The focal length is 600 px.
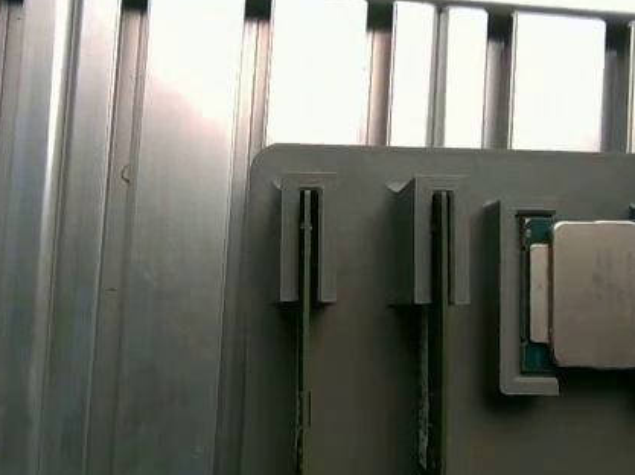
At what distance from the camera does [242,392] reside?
0.18 m

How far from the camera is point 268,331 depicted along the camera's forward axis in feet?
0.59

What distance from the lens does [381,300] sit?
0.594ft

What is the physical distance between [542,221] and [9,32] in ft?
0.58

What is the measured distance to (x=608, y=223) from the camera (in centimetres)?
17.6

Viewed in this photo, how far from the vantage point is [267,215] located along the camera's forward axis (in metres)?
0.18

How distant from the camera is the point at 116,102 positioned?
192 millimetres

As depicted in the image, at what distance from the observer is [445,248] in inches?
6.24

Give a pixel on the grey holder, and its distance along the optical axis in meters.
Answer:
[367,410], 0.176 meters

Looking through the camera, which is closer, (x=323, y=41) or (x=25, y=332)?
(x=25, y=332)

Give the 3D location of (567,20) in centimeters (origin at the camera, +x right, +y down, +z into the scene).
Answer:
(8.1, -7.1, 20.9)

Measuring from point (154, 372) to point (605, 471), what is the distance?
0.461 feet

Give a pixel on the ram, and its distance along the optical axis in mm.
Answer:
(306, 302), 157 mm

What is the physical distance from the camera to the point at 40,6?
0.634 ft

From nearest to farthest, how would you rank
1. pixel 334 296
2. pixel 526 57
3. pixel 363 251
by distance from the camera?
pixel 334 296, pixel 363 251, pixel 526 57

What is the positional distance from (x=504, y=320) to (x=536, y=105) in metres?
0.07

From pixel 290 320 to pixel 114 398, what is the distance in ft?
0.20

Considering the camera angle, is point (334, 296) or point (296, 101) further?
point (296, 101)

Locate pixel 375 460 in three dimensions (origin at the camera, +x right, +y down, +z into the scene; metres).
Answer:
(0.017, 0.066, 0.174)
